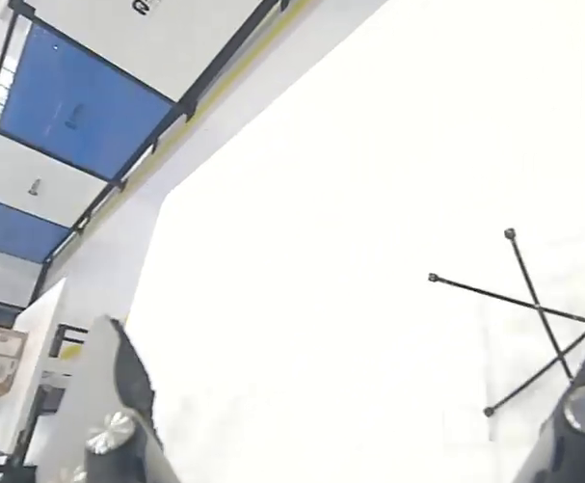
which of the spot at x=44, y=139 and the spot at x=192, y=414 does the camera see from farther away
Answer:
The spot at x=44, y=139, by depth.
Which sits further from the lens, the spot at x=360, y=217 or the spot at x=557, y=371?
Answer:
Probably the spot at x=360, y=217.
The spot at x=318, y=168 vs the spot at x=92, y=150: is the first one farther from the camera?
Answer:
No
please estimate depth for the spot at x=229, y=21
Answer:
I'd estimate 272.1 cm.
